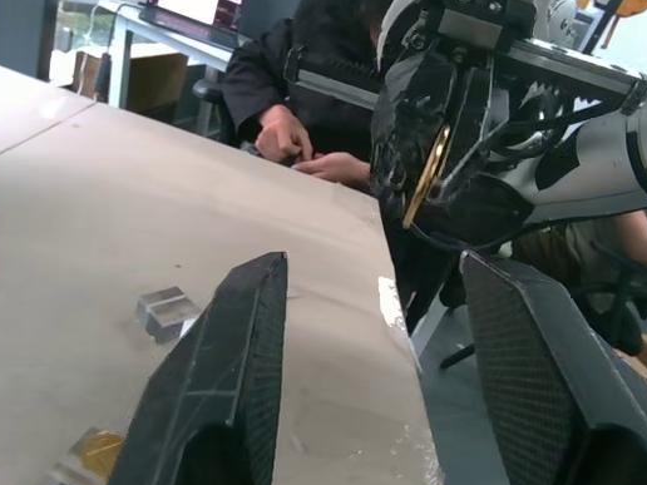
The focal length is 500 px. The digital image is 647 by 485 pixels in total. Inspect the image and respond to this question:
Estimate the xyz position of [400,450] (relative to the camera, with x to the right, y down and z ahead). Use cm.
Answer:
(4.6, 12.3, 29.3)

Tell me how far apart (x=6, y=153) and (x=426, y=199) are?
0.449 metres

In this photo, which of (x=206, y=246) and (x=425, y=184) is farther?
(x=206, y=246)

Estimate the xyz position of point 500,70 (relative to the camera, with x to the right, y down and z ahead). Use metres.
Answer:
(0.062, -0.060, 0.170)

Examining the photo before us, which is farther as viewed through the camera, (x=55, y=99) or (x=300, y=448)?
(x=55, y=99)

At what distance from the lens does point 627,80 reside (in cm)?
16.4

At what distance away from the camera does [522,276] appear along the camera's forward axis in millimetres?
87

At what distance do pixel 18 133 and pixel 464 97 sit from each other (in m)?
0.484

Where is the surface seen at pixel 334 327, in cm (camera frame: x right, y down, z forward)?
(0.9, 6.5, 37.8)

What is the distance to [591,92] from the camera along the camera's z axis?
6.54 inches

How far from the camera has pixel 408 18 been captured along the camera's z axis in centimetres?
20.1

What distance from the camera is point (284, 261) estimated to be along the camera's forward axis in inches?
4.79

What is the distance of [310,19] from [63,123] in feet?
1.836

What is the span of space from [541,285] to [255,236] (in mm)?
399

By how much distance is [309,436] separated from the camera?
27.7 cm

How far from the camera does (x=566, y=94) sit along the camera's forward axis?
18.2 cm

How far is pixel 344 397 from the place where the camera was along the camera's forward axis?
31.5 cm

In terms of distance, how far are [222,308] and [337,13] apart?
0.950m

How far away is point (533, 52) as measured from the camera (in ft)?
0.536

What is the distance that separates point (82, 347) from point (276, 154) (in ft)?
2.088

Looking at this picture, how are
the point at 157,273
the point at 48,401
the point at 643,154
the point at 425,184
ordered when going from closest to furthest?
the point at 425,184, the point at 48,401, the point at 643,154, the point at 157,273

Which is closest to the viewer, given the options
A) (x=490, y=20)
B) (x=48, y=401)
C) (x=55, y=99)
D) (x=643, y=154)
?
(x=490, y=20)

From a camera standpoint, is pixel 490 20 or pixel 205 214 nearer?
pixel 490 20
